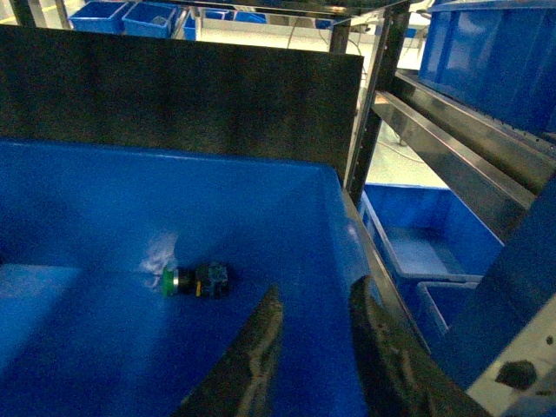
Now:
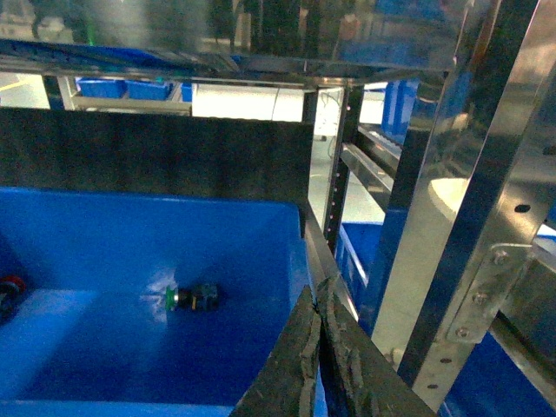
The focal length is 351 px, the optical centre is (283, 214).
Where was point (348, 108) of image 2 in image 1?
[386, 47]
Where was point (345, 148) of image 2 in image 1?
[379, 96]
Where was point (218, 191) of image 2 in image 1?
[230, 146]
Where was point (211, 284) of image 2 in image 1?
[220, 264]
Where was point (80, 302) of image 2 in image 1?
[57, 283]
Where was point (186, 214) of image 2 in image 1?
[187, 175]
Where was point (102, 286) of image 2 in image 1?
[84, 262]
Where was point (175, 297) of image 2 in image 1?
[175, 281]
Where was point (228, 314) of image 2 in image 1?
[241, 303]
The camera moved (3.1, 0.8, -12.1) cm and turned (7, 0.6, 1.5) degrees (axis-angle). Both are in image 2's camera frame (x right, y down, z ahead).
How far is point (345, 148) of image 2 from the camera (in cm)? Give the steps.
Same point in image 1: (379, 96)
Lens distortion: small
Corrected for the turn = (379, 96) rotated by (-7, -0.6, -1.5) degrees = (370, 140)
Parallax in x = 370 − 345 = 25 px
Pixels from centre = 370 − 283 = 87 px
Depth = (focal length × move right − pixels from centre × move ahead) / parallax = (351 × 3.1 − 87 × (-12.1)) / 25 = (1088.1 − (-1052.7)) / 25 = 2140.8 / 25 = 85.6 cm
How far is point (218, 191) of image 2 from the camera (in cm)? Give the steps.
Same point in image 1: (230, 146)
Lens distortion: small
Corrected for the turn = (230, 146) rotated by (-7, -0.6, -1.5) degrees = (226, 191)
Parallax in x = 226 − 218 = 8 px, too small to triangulate
Depth ≈ 50.8 cm
